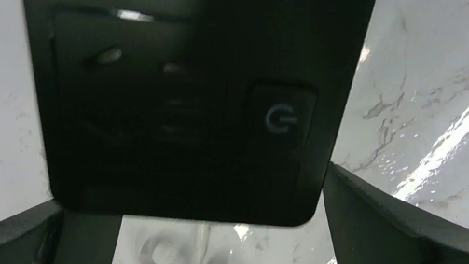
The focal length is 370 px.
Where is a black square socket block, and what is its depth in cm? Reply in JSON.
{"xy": [195, 71], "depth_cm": 6.6}
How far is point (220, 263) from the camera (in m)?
0.221
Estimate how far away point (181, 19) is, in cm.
6.1
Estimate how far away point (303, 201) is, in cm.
8.0
